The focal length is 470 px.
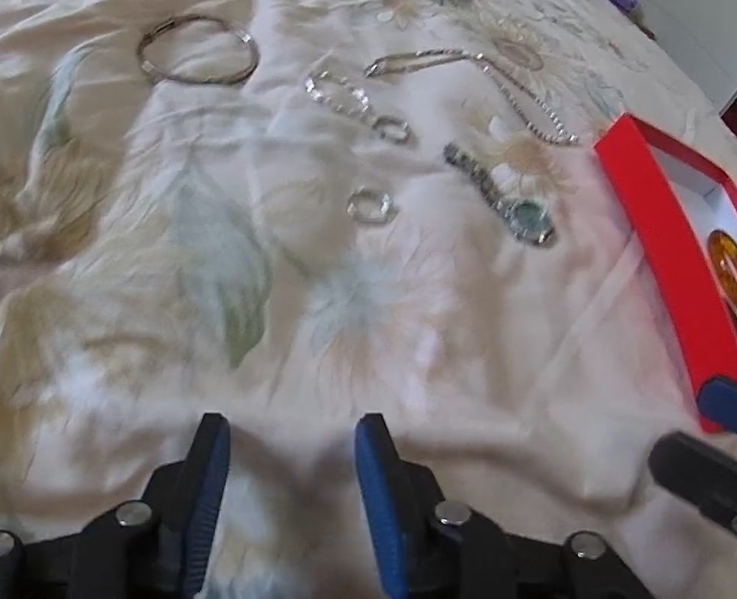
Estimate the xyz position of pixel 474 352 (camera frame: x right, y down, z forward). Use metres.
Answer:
(0.041, 0.020, 0.176)

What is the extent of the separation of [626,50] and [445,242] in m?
0.596

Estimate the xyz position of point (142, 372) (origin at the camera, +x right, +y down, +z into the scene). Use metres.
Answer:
(-0.070, 0.023, 0.132)

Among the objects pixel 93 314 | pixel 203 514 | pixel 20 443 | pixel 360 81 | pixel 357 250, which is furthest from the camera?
pixel 360 81

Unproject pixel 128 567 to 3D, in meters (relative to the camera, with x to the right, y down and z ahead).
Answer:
(-0.038, 0.045, 0.059)

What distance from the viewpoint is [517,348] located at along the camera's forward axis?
0.198 meters

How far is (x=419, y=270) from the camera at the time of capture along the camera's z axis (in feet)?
0.623

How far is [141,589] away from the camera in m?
0.058

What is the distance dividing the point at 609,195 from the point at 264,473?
282 millimetres

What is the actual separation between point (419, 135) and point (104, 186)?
166 mm

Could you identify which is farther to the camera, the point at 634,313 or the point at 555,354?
the point at 634,313

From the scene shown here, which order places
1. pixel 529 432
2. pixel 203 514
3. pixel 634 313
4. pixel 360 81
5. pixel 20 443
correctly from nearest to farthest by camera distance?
pixel 203 514
pixel 20 443
pixel 529 432
pixel 634 313
pixel 360 81

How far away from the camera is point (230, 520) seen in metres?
0.121

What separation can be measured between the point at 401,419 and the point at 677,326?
0.197 m

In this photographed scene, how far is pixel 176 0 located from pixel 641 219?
12.79 inches

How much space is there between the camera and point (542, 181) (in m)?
0.258

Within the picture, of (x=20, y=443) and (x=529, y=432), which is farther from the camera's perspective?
(x=529, y=432)

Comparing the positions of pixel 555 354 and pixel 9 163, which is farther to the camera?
pixel 555 354

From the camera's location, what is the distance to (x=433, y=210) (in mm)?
215

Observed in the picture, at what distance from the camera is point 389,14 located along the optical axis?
0.309 metres

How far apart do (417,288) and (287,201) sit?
65mm

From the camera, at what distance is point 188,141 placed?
191mm

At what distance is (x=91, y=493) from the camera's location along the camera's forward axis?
0.110 metres
